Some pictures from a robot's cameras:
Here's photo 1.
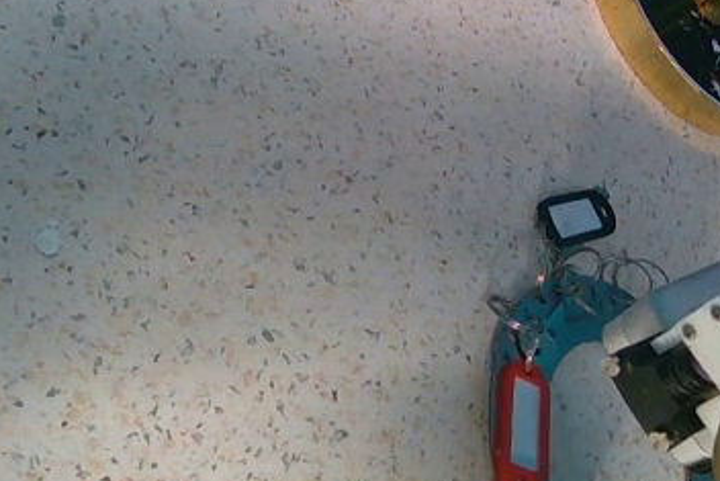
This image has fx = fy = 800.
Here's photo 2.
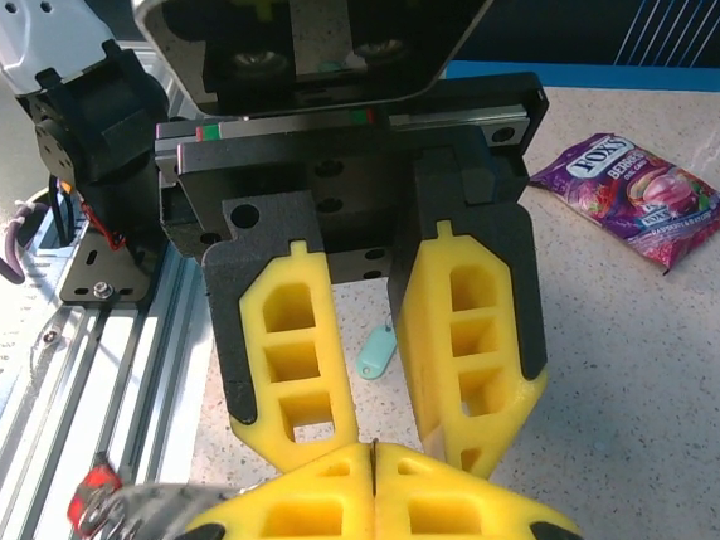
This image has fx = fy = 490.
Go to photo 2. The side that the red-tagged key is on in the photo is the left.
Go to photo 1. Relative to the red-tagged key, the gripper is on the left.
